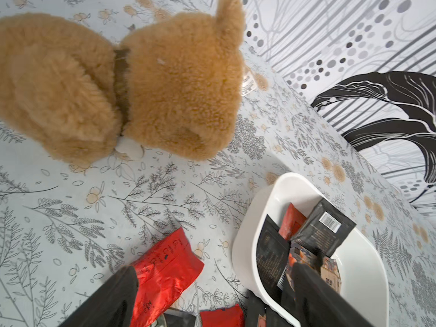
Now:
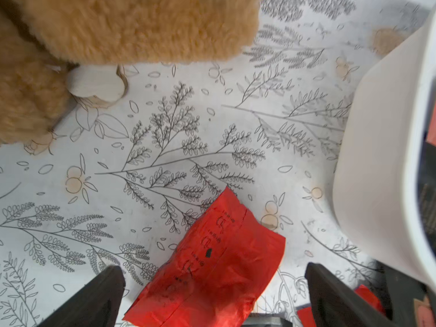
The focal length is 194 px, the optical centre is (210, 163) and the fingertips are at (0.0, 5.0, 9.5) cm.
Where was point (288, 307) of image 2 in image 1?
[195, 309]
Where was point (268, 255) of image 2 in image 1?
[193, 271]
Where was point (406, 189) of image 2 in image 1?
[252, 251]
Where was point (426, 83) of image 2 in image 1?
[277, 205]
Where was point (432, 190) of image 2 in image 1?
[275, 256]
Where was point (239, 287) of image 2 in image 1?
[175, 281]
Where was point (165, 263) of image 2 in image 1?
[132, 262]
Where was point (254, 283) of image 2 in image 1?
[183, 282]
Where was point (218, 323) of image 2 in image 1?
[159, 297]
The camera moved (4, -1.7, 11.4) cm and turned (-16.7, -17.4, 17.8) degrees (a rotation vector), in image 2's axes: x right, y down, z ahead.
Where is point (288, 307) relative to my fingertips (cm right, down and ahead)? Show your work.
In image 1: (195, 309)
Lens distortion: small
Without the rotation = (195, 309) rotated by (16.7, 17.4, -17.8) degrees = (285, 229)
Disparity in y = 229 - 307 = -78 px
Pixels from centre = 229 - 163 = 66 px
Depth = (focal length * move down - pixels from centre * move ahead) / disparity = (194 * (-1.7) - 66 * 11.4) / (-78) = (-329.8 - 752.4) / (-78) = -1082.2 / (-78) = 13.9 cm
Right of the camera ~ 5.6 cm
Down from the camera ~ 9.7 cm
From the fingertips = (right, down, depth) - fingertips = (5.6, 9.7, 13.9) - (0.0, 5.0, 9.5) = (5.6, 4.7, 4.4) cm
Between the fingers? no
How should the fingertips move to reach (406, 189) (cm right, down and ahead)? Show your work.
In image 1: (252, 251)
Lens distortion: small
Without the rotation = (252, 251) rotated by (16.7, 17.4, -17.8) degrees = (332, 170)
Disparity in x = 332 - 406 = -74 px
Pixels from centre = 332 - 210 = 122 px
Depth = (focal length * move right - pixels from centre * move ahead) / disparity = (194 * 4 - 122 * 11.4) / (-74) = (776 - 1390.8) / (-74) = -614.8 / (-74) = 8.3 cm
Right of the camera = (x - centre x) * depth / focal length = (406 - 210) * 8.3 / 194 = 8.4 cm
Down from the camera = (y - centre y) * depth / focal length = (189 - 163) * 8.3 / 194 = 1.1 cm
From the fingertips = (right, down, depth) - fingertips = (8.4, 1.1, 8.3) - (0.0, 5.0, 9.5) = (8.4, -3.9, -1.2) cm
Between the fingers? no
